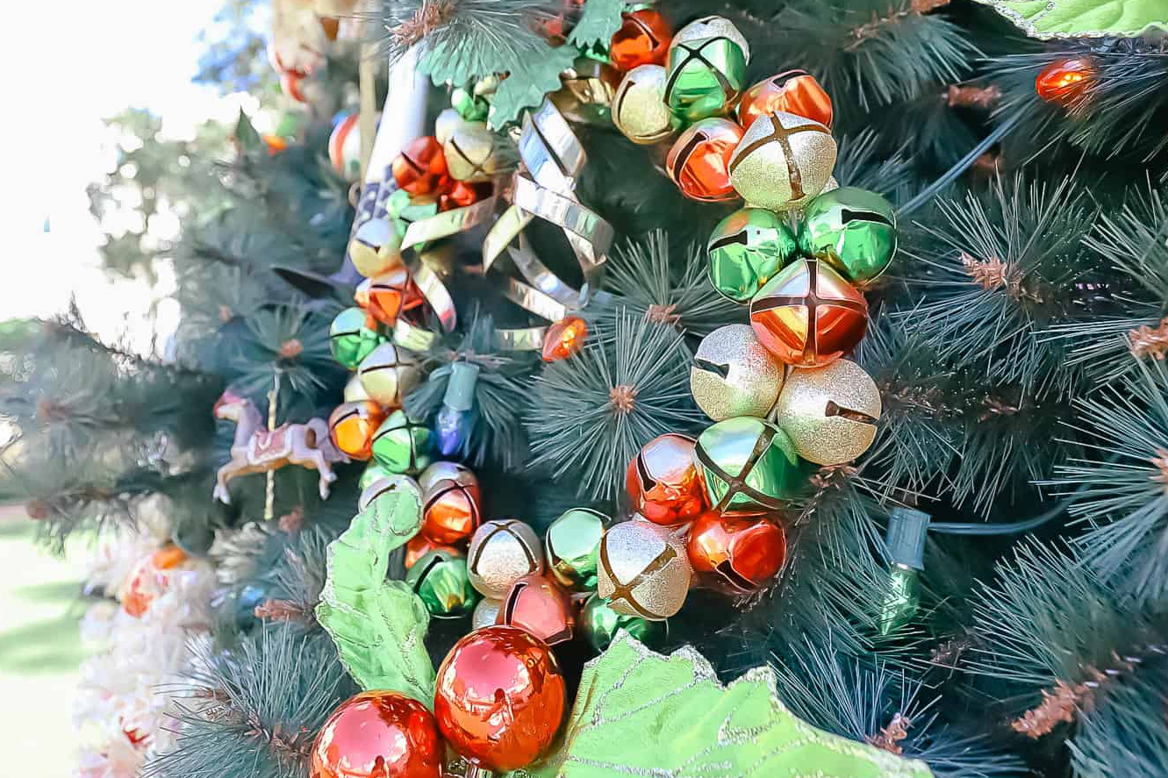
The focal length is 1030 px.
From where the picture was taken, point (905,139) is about 61.6cm away.
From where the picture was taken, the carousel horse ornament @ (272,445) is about 72.2cm away.
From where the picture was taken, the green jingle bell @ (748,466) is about 48.3cm away.
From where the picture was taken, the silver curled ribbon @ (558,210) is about 59.0cm away.
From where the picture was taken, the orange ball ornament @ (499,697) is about 44.8cm away.
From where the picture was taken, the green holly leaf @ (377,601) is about 51.1cm away.
